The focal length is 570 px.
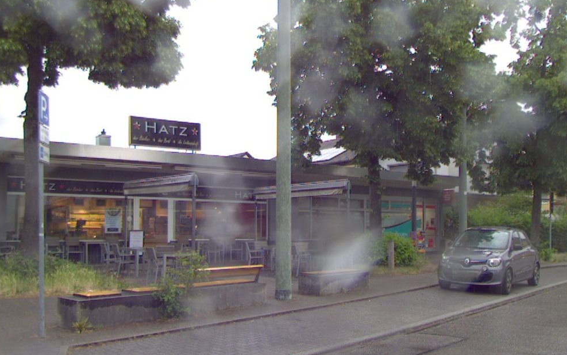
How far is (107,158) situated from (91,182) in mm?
1478

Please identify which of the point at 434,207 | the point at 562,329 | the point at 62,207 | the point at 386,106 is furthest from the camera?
the point at 434,207

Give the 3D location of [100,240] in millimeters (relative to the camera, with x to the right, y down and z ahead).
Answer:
(-6605, 2185, 19956)

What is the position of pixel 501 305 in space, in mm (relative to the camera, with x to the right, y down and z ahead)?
(4320, 2440, 11397)

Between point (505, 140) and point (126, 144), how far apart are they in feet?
50.8

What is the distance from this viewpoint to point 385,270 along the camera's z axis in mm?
16915

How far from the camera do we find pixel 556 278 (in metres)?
16.4

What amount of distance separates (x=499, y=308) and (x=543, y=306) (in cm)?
93

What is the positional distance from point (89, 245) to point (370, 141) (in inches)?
413

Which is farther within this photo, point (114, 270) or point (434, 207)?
point (434, 207)

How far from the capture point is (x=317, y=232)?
1027 inches

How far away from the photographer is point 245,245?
22.6 m

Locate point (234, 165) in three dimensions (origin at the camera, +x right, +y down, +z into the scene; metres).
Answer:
(-1.95, -0.45, 22.23)

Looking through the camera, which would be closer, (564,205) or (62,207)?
(62,207)

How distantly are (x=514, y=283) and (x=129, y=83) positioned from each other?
12.1 m

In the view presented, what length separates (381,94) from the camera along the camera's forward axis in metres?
20.1

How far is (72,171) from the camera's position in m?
19.6

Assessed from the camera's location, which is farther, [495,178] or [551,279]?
[495,178]

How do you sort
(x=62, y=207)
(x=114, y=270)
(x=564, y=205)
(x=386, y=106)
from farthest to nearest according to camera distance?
(x=564, y=205), (x=62, y=207), (x=386, y=106), (x=114, y=270)

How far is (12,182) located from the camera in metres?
18.4

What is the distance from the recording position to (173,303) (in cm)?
885

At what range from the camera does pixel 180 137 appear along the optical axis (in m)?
20.9

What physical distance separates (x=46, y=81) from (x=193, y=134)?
666cm
